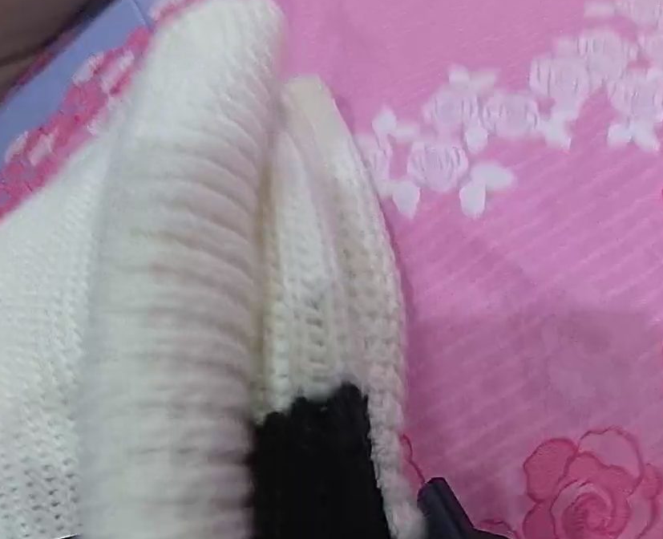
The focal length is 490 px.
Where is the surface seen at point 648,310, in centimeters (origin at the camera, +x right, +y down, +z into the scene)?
(8.9, 0.7, 11.9)

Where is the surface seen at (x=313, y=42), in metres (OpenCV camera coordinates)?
(-0.006, -0.117, 0.237)

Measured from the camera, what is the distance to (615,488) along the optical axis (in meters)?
0.10

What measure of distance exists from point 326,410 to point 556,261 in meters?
0.09

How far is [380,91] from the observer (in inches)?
7.82

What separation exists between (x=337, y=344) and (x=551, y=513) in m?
0.07

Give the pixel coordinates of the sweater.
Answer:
(180, 326)

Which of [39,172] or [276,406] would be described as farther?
[39,172]

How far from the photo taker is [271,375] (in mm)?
102

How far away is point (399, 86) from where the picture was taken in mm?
195

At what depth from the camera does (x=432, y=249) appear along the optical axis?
15.7cm

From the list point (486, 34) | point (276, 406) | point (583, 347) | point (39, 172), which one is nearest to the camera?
point (276, 406)

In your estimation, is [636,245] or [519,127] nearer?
[636,245]

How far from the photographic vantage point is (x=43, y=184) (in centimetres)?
32.1

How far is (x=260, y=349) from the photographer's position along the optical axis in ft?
0.34

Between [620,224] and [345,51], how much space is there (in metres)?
0.15

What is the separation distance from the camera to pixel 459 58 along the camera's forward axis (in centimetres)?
18.9

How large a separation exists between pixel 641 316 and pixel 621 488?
4.7 cm
